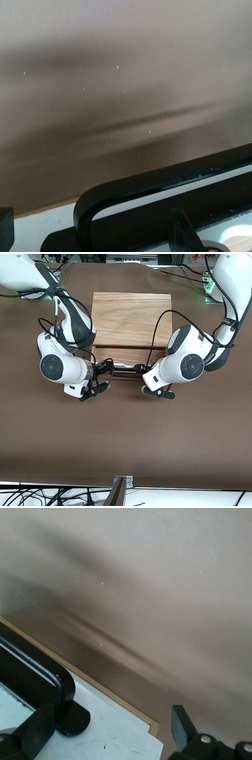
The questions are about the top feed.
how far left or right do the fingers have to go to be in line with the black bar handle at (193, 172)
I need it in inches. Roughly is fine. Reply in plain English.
Relative to the jaws, the side-to-side position of the black bar handle at (193, 172) is 3 inches right.
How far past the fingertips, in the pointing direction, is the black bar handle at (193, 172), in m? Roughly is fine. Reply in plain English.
Depth-wise, along the approach, the black bar handle at (193, 172) lies in front of the fingers by 0.01 metres.
